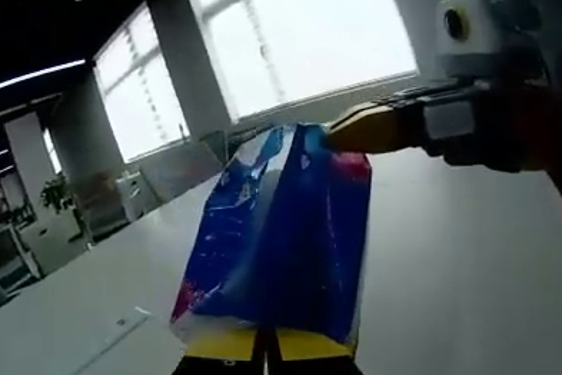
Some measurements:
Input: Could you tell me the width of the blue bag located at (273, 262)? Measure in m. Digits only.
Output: 0.080
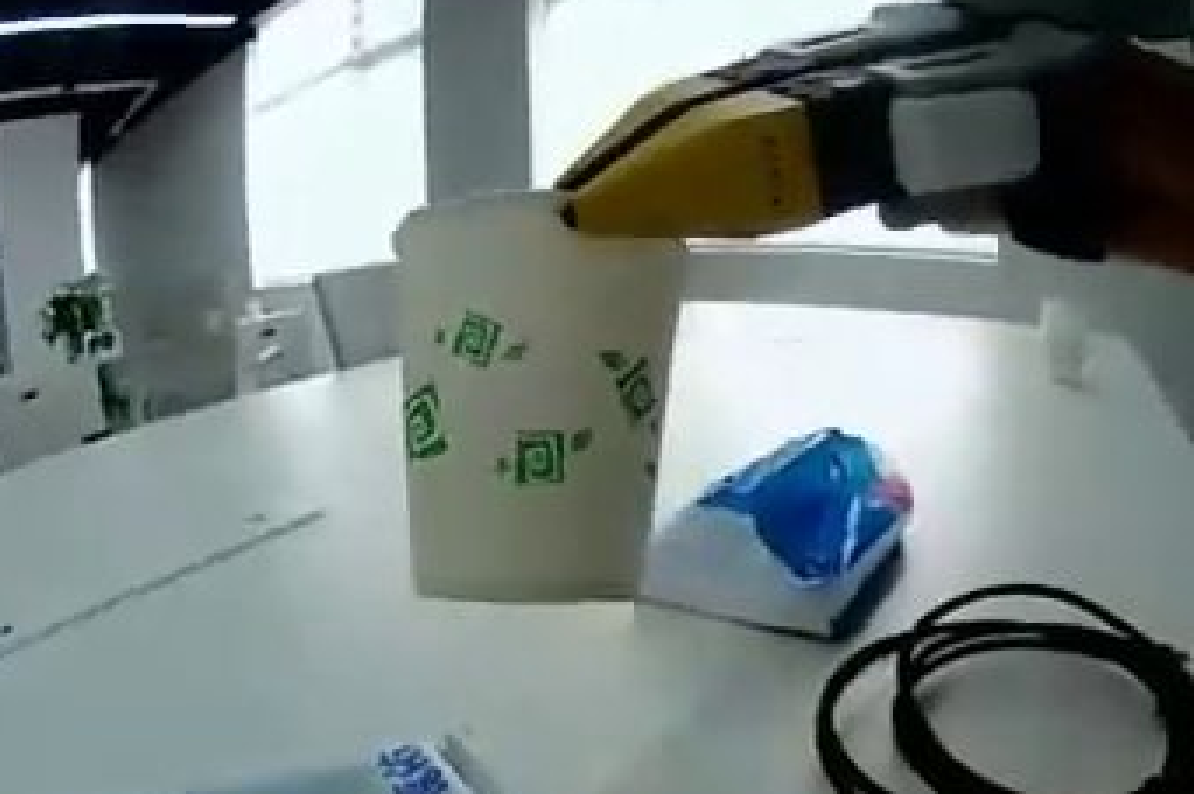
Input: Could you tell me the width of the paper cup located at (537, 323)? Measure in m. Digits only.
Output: 0.055
